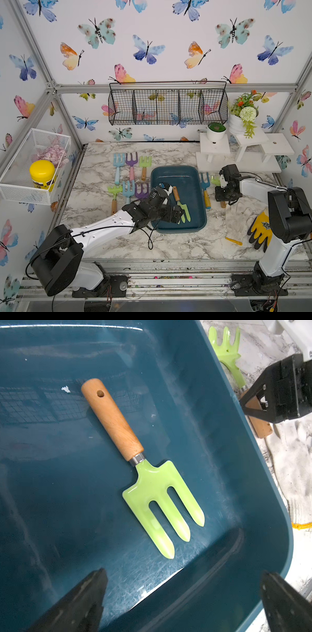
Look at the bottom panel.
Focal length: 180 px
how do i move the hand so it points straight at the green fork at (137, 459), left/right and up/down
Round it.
0.05 meters to the left, 0.02 meters up
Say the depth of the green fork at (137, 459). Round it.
~0.19 meters
